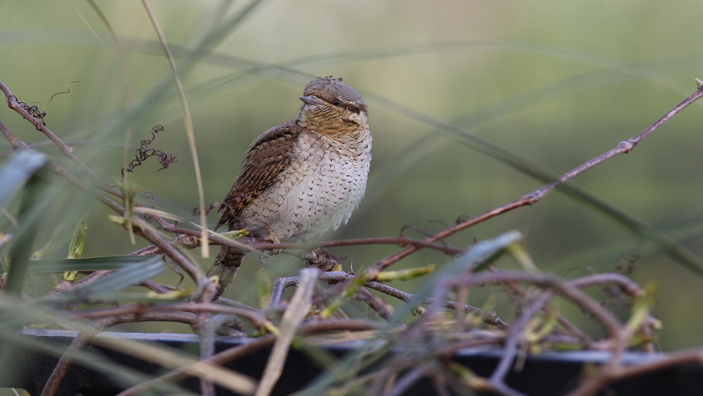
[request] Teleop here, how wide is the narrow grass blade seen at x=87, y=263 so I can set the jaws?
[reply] 0.6 cm
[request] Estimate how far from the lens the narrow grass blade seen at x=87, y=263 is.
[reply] 39.0 cm
